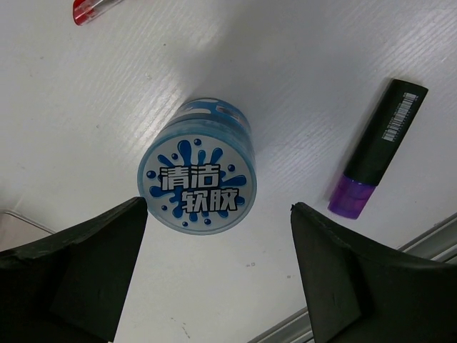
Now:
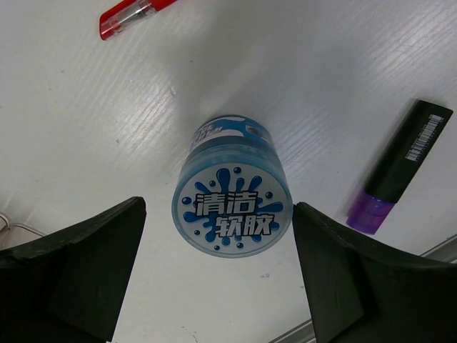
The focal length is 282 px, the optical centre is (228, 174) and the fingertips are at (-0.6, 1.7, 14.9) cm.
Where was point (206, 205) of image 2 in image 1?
[170, 179]
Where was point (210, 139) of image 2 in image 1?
[178, 117]
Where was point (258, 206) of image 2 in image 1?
[221, 180]
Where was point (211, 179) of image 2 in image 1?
[172, 152]
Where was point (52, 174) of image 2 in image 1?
[37, 161]
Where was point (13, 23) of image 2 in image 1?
out of view
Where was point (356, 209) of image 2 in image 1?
[337, 193]
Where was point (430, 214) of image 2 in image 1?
[414, 199]
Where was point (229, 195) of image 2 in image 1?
[192, 168]
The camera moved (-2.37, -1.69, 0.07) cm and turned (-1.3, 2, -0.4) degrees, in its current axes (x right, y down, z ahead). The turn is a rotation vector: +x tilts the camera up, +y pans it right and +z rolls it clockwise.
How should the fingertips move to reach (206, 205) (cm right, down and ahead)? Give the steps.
Same point in image 1: (170, 179)
Lens distortion: small
Corrected for the turn = (170, 179) rotated by (1.3, -2, 0.4) degrees = (160, 172)
Parallax in x = 160 - 206 = -46 px
Pixels from centre = 160 - 228 = -68 px
Depth = (focal length · move right - pixels from centre · move ahead) / parallax = (282 · (-2.37) - (-68) · 0.07) / (-46) = (-668.34 - (-4.76)) / (-46) = -663.58 / (-46) = 14.4 cm
Right of the camera = (x - centre x) · depth / focal length = (206 - 228) · 14.4 / 282 = -1.1 cm
Down from the camera = (y - centre y) · depth / focal length = (205 - 174) · 14.4 / 282 = 1.6 cm
From the fingertips = (right, down, depth) - fingertips = (-1.1, 1.6, 14.4) - (-0.6, 1.7, 14.9) = (-0.5, -0.1, -0.5) cm
Would closing now pinch that exact spot? yes
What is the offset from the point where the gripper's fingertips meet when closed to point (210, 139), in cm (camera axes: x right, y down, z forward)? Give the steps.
Same point in image 1: (178, 117)
Lens distortion: small
Corrected for the turn = (178, 117) rotated by (1.3, -2, 0.4) degrees = (168, 110)
Parallax in x = 168 - 210 = -42 px
Pixels from centre = 168 - 228 = -60 px
Depth = (focal length · move right - pixels from centre · move ahead) / parallax = (282 · (-2.37) - (-60) · 0.07) / (-42) = (-668.34 - (-4.2)) / (-42) = -664.14 / (-42) = 15.8 cm
Right of the camera = (x - centre x) · depth / focal length = (210 - 228) · 15.8 / 282 = -1.0 cm
Down from the camera = (y - centre y) · depth / focal length = (139 - 174) · 15.8 / 282 = -2.0 cm
From the fingertips = (right, down, depth) - fingertips = (-1.0, -2.0, 15.8) - (-0.6, 1.7, 14.9) = (-0.4, -3.7, 0.9) cm
Would closing now pinch that exact spot? no
